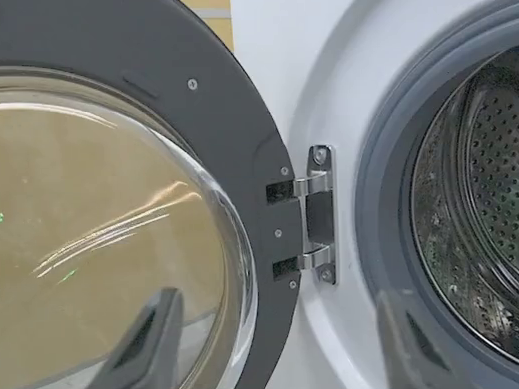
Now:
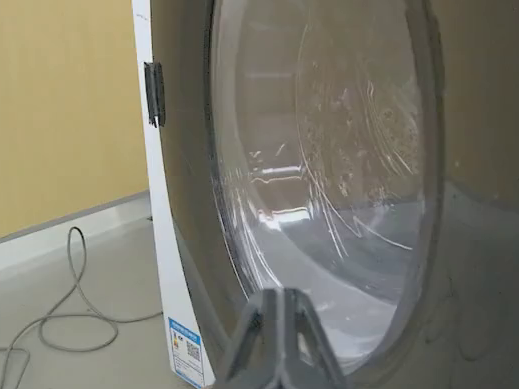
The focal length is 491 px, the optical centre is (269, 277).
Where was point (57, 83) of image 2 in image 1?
hidden
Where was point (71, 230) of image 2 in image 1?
hidden
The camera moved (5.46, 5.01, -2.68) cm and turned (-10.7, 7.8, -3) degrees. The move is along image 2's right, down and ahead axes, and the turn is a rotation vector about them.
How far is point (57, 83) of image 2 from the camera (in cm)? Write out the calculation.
In image 1: hidden, so can't triangulate
Depth by eye ≈ 103.9 cm
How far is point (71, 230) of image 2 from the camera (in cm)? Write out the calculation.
In image 1: hidden, so can't triangulate
Depth by eye ≈ 119.8 cm
